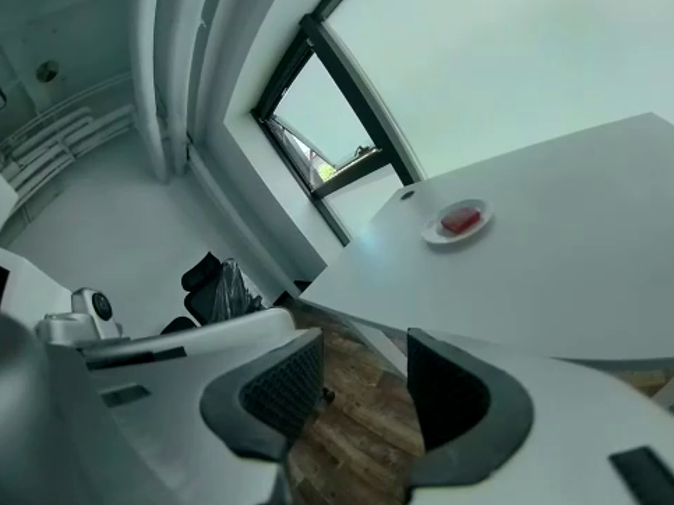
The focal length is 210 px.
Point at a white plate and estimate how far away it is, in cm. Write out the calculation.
Position in the image: (436, 235)
Edges: (423, 239), (491, 205)
Apparent size = √((491 - 423)² + (239 - 205)²) = 76 px
Real size ≈ 15.4 cm
Depth = focal length × real size / apparent size = 210 × 15.4 / 76 = 42.6 cm
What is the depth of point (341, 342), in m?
1.372
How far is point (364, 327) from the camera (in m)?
0.546
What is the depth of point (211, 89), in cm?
118.6
